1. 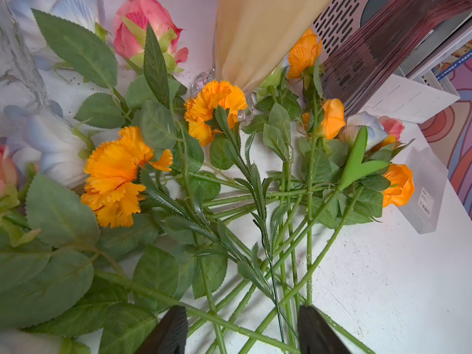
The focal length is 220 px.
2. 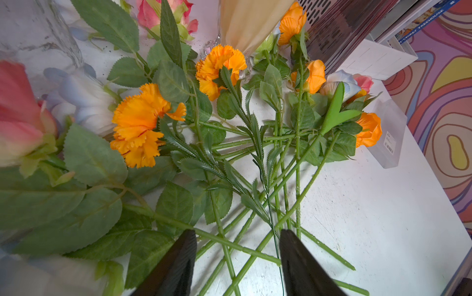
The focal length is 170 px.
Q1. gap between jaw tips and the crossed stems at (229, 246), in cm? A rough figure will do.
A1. About 8 centimeters from the crossed stems at (229, 246).

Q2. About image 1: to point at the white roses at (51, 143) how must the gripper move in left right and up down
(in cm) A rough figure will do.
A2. That's 13 centimeters left and 5 centimeters up.

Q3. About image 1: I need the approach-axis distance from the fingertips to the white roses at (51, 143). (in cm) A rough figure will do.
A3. Looks like 9 centimeters.

